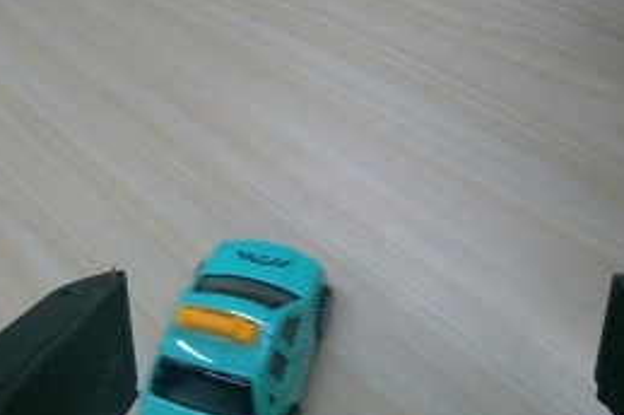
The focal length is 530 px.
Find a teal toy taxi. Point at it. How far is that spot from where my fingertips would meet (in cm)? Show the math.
Where the fingertips would meet: at (358, 288), depth ~ 11.2 cm
Teal toy taxi: at (234, 360), depth ~ 12.4 cm
Forward = object depth - fingertip depth = 12.4 - 11.2 = 1.2 cm
Right of the fingertips ~ -2.8 cm
Down from the fingertips ~ 1.8 cm
Straight-line distance = sqrt(forward**2 + right**2 + down**2) = sqrt(1.2**2 + (-2.8)**2 + 1.8**2) = 3.5 cm
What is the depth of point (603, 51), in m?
0.215
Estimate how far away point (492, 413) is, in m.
0.145
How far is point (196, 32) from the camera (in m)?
0.244
